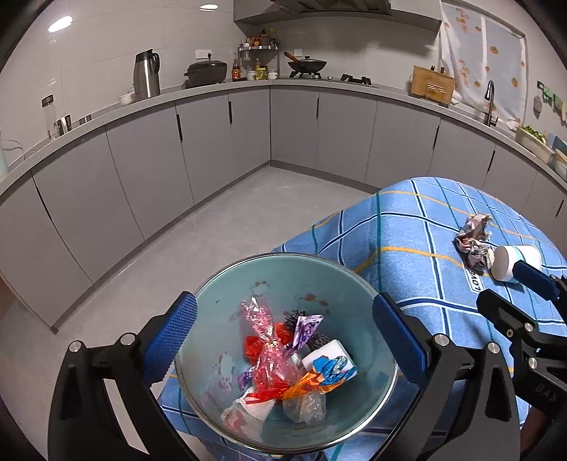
In the actual world, point (330, 324) is how far from the bin seen at (227, 284)?
A) 0.16 m
B) 0.26 m
A
At what distance from the camera does the bin seen at (227, 284) appear?
A) 0.25 m
B) 0.12 m
C) 0.56 m
D) 1.23 m
A
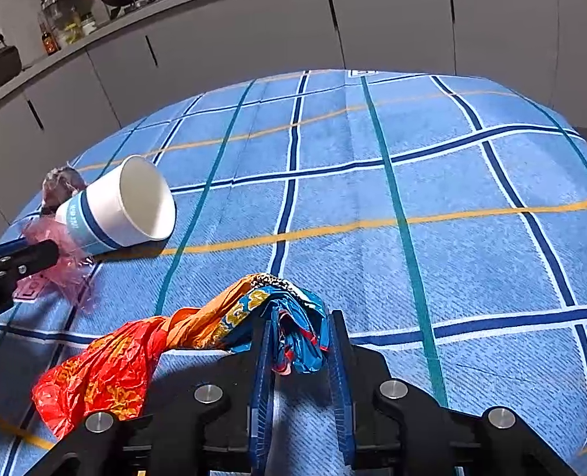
In the actual world, the cup seen at (124, 208) is how far from the pink wrapper seen at (60, 269)?
A) 0.04 m
B) 0.07 m
B
At what distance from the camera does point (452, 27) appear?
A) 1.03 m
B) 1.81 m
C) 0.59 m
D) 0.33 m
A
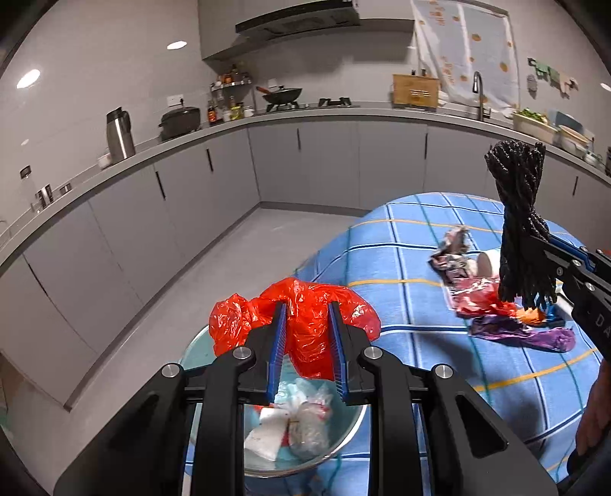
In the actual world, the crumpled red plastic bag seen at (306, 324) is how far from point (297, 86)?
A) 0.22 m
B) 2.19 m
C) 1.02 m
D) 0.48 m
B
At what distance from the camera does the crumpled red plastic bag seen at (306, 324) appear?
A) 0.12 m
B) 0.03 m
C) 0.04 m
D) 0.07 m
A
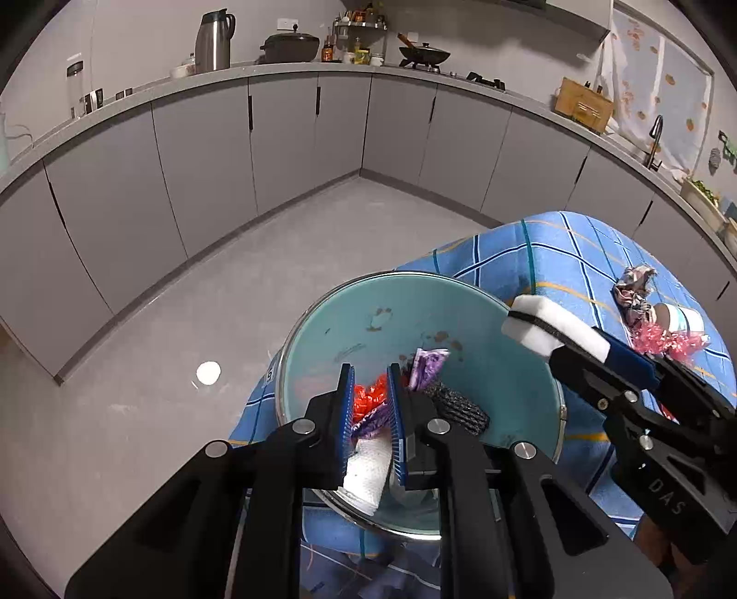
In the actual world, the bowl seen at (520, 392) is how far from point (312, 328)?
A) 0.20 m
B) 0.10 m
A
At what distance from the camera does point (363, 504) appear?
A) 0.39 m
B) 0.23 m
B
